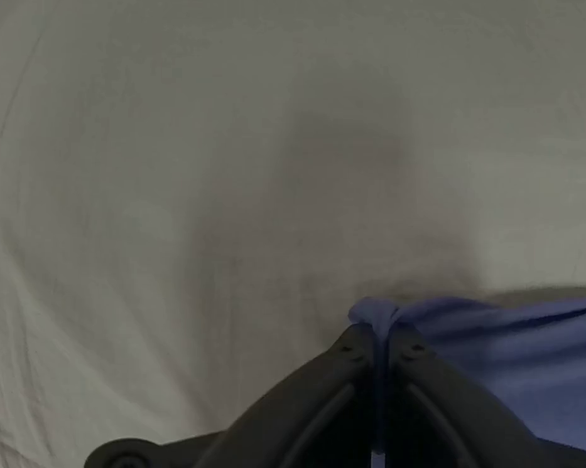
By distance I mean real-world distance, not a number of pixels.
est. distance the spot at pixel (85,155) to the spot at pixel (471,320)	20.6 centimeters
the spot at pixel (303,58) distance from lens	16.7 centimeters
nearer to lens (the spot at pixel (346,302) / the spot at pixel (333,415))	The spot at pixel (333,415)
